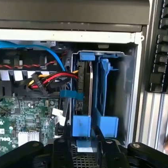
closest between the surface at column 135, row 105 and the surface at column 29, row 8:
the surface at column 29, row 8
the disk at column 85, row 91 distance from lens:
186 mm
the disk at column 85, row 91 to the surface at column 158, row 68 straight line:
194 mm
depth at the surface at column 78, row 122:
185 mm
the surface at column 51, row 10 distance from viewpoint:
150 mm
farther from camera (the surface at column 100, row 102 vs the surface at column 158, row 68):
the surface at column 158, row 68
the surface at column 156, row 10 distance from lens:
328 mm
